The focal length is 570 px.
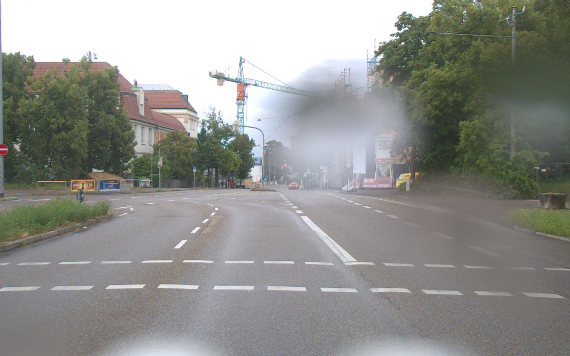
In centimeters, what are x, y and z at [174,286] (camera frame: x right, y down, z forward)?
(-146, 137, 746)

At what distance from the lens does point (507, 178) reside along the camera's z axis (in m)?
33.5

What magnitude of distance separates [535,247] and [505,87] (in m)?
27.7

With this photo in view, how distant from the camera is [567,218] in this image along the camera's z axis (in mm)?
15505

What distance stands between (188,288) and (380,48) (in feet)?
138

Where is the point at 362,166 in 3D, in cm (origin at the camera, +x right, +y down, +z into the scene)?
(983, -145, 7235)

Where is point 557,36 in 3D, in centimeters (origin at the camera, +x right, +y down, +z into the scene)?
(978, -484, 2044)

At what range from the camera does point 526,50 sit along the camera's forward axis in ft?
122

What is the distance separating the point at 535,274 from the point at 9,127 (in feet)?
171

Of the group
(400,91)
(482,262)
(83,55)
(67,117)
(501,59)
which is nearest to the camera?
(482,262)

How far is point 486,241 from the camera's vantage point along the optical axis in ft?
45.0

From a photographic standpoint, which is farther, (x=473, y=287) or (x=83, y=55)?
(x=83, y=55)

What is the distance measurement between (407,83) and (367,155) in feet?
121

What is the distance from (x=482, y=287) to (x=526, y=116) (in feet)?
107

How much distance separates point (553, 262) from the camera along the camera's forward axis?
1065 centimetres

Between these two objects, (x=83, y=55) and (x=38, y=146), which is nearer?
(x=38, y=146)

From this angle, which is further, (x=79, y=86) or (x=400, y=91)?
(x=79, y=86)

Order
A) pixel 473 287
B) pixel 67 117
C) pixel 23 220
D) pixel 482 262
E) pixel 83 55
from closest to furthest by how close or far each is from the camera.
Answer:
pixel 473 287, pixel 482 262, pixel 23 220, pixel 67 117, pixel 83 55

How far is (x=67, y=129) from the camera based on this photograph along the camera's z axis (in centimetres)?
5203

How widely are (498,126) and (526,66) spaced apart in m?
5.54

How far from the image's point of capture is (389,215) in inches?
837

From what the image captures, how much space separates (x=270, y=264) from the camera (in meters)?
9.43

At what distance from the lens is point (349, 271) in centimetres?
899
